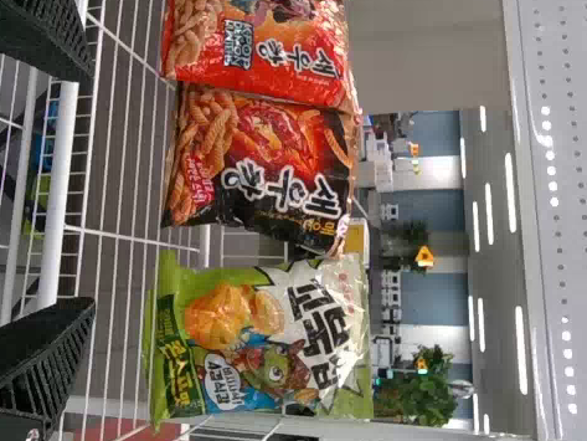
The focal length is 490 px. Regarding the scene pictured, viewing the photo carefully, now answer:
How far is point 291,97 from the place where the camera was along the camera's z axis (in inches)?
20.20

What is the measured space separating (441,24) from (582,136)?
4.044ft

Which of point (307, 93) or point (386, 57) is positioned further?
point (386, 57)

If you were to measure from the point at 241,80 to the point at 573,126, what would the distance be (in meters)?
0.346

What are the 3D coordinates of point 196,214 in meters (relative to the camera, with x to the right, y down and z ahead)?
(-0.096, -0.006, 0.482)

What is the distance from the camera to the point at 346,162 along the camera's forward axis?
0.534 meters

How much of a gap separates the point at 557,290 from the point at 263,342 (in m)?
0.289

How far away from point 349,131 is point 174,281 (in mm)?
245

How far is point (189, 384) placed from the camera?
461 mm

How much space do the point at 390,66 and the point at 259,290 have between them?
5.109 ft

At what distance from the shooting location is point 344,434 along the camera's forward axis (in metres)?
0.505

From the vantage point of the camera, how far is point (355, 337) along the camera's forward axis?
510 mm

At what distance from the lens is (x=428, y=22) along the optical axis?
158.8cm

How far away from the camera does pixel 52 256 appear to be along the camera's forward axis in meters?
0.325

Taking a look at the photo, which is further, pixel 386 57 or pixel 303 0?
pixel 386 57

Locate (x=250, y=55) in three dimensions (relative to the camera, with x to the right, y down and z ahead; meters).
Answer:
(-0.044, -0.167, 0.483)

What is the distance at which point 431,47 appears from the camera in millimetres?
1703

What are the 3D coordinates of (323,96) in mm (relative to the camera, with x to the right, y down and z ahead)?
(32, -134, 521)

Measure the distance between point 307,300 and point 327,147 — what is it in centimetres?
16.1

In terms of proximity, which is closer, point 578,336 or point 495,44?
point 578,336

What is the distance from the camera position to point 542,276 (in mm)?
488
